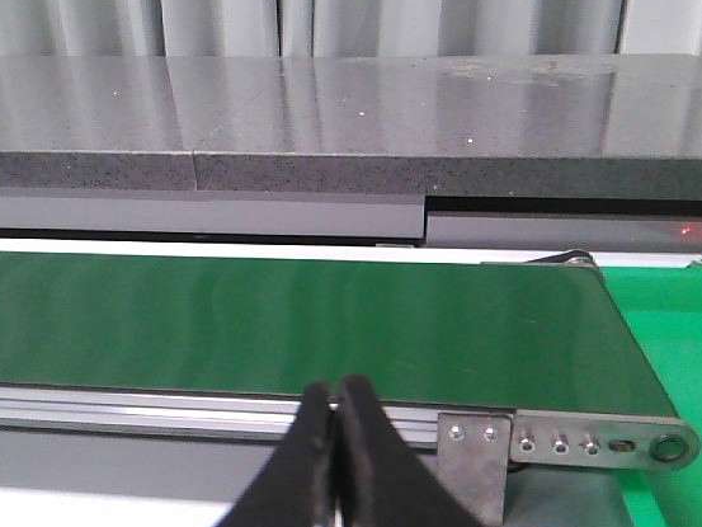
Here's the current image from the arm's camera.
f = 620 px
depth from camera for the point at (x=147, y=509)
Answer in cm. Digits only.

32.9

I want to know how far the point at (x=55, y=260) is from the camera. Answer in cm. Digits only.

43.5

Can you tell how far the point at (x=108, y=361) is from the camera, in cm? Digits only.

32.7

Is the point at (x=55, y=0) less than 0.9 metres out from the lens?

nope

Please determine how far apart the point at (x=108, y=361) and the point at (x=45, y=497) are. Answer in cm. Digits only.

8.3

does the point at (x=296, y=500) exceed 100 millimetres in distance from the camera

nope

